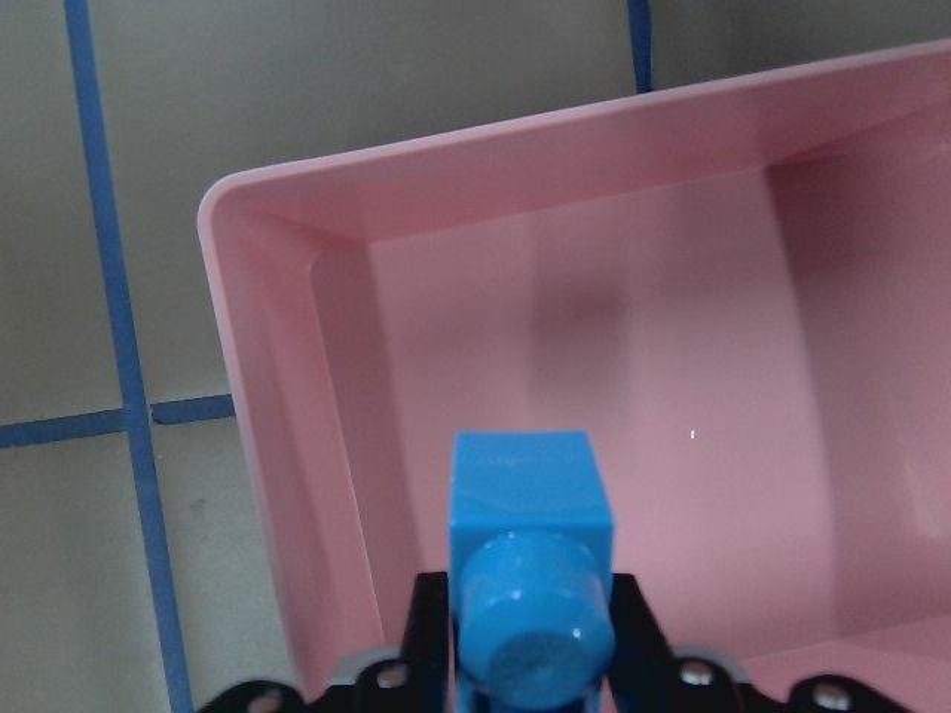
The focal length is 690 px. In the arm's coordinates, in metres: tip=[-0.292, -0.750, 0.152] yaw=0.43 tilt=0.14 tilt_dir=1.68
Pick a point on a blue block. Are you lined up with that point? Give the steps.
Blue block: at (529, 519)
Where the gripper would land: (532, 606)
Error right in the picture ≈ -0.004 m
Error up in the picture ≈ 0.026 m
Picture right, in the arm's axes = (cos(yaw), sin(yaw)) = (cos(0.43), sin(0.43)) = (0.909, 0.417)
Picture up, in the arm's axes = (-sin(yaw), cos(yaw)) = (-0.417, 0.909)
Move = error right · picture right + error up · picture up = -0.004 · (0.909, 0.417) + 0.026 · (-0.417, 0.909) = (-0.014, 0.022) m
New position = tip + move = (-0.292, -0.750) + (-0.014, 0.022) = (-0.306, -0.728) m
Length of the move = √((-0.014)² + 0.022²) = 0.026 m
Lined up (within 0.02 m)? 0.026 ≥ 0.02, so no
